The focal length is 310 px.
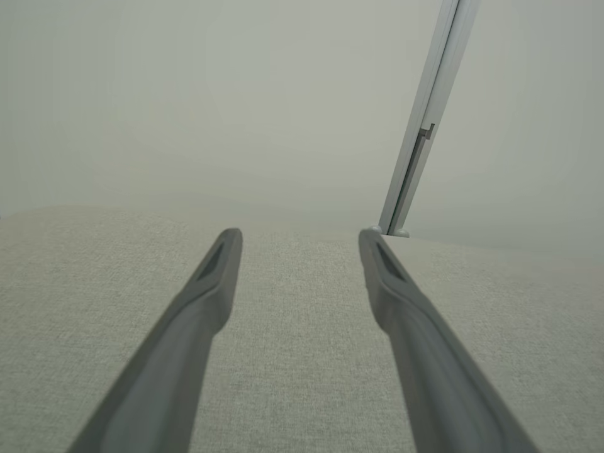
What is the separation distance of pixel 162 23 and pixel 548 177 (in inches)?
35.64

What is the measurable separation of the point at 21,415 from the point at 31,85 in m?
0.714

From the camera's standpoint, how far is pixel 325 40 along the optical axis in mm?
577

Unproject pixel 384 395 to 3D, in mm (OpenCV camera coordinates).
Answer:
(59, 121, 220)

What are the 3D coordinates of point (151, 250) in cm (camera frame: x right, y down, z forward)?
(-16.8, 2.7, 34.5)

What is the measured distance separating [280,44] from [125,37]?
0.301 m

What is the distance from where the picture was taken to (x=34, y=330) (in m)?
0.233

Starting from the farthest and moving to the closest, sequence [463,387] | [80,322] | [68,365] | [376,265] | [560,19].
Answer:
[560,19] → [80,322] → [68,365] → [376,265] → [463,387]

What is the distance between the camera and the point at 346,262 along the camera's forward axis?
37.3 centimetres

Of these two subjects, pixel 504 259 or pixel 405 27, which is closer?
pixel 504 259

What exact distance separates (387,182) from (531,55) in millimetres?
381

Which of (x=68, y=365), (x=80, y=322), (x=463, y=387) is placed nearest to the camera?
(x=463, y=387)

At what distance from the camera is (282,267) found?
0.343m

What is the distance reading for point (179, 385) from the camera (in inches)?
2.45

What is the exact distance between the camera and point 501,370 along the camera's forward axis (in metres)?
0.250

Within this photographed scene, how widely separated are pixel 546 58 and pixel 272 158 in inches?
23.74

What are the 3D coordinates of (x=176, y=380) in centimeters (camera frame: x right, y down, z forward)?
(-2.5, 3.1, 6.1)

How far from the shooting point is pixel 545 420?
0.217 meters

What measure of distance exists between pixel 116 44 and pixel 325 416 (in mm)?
719

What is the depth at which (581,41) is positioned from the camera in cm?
56.3

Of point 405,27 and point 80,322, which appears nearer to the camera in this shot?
point 80,322

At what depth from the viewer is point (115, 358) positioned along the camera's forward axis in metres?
0.221

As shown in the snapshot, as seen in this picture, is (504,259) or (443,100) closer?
(504,259)
